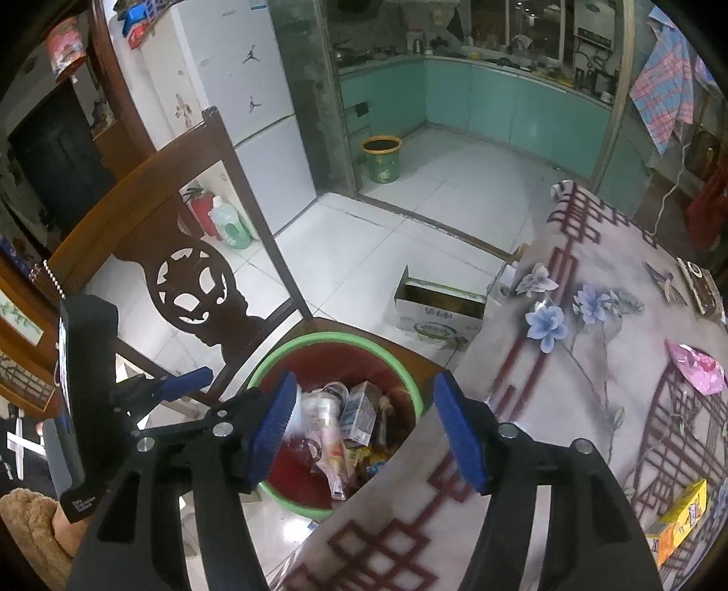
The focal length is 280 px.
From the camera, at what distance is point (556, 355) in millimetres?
253

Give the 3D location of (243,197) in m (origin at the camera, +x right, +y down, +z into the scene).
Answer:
(-0.222, -0.198, 0.450)

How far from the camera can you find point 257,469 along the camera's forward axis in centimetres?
6.6

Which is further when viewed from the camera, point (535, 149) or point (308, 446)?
point (535, 149)

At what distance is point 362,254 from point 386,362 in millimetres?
1077

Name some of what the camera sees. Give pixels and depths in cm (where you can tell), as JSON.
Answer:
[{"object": "fire extinguisher", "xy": [203, 212], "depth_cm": 142.9}, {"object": "yellow box", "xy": [680, 523]}, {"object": "pink wrapper", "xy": [699, 368]}, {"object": "table", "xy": [592, 409], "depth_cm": 21.1}, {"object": "green bucket", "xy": [382, 159], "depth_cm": 157.9}, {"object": "basin", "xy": [332, 339], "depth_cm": 38.1}]

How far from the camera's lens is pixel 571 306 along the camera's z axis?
11.13 inches

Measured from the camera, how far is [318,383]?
0.462m

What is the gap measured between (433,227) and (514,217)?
529mm

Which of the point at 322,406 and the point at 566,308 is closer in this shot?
the point at 566,308

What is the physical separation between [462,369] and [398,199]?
4.943 ft

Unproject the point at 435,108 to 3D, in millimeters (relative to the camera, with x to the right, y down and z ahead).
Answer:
(655, -1845, 2071)

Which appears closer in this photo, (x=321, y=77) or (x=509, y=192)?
(x=321, y=77)

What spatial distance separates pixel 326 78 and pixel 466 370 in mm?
1475

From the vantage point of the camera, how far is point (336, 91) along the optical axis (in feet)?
3.624

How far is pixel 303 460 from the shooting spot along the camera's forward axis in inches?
15.89

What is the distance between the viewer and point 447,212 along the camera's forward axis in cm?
149.7

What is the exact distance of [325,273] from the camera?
1.348m
